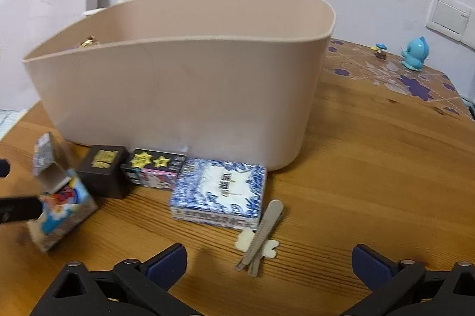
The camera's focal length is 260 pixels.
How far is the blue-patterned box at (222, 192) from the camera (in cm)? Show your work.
Actual size ≈ 6.3 cm
Endpoints: (176, 185), (262, 199)
Apparent size = sqrt((262 - 176)^2 + (199 - 185)^2) = 87 px
Distance from the camera = focal length * actual size / apparent size = 260 * 6.3 / 87 = 18.8 cm
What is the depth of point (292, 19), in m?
0.268
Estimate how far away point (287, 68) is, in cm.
13.7
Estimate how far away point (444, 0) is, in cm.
33.7
